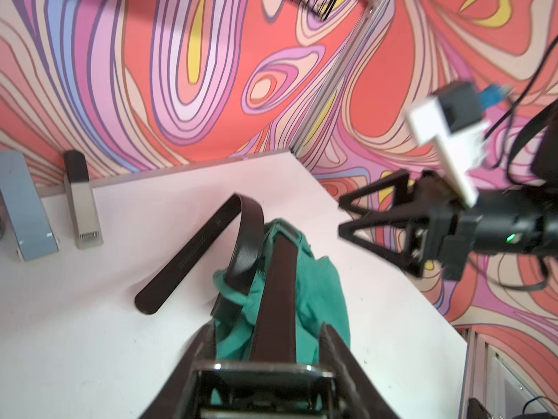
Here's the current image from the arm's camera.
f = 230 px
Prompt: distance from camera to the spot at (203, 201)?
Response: 50.6 cm

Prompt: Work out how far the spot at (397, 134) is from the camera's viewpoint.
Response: 66.7 cm

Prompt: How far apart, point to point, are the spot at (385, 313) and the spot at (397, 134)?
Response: 44.1 cm

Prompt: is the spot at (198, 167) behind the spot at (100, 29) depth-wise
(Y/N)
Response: Y

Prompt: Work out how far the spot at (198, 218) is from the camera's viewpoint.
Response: 47.3 cm

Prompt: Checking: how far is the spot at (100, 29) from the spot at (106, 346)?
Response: 39.6 cm

